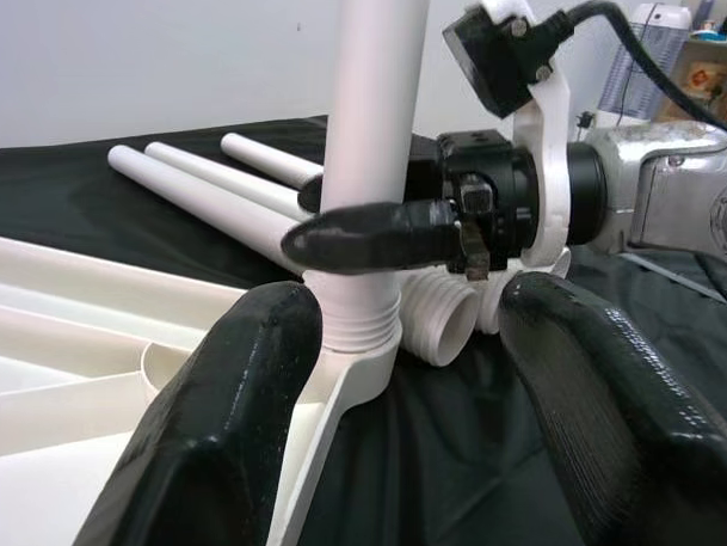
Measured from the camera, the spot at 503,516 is 223 mm away.
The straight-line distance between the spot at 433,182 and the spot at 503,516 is 156 mm.
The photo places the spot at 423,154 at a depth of 226 mm.
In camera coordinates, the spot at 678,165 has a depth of 201 mm.
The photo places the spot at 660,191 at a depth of 204 mm.
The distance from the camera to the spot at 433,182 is 226 mm.
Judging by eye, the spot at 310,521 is 205 mm from the camera.
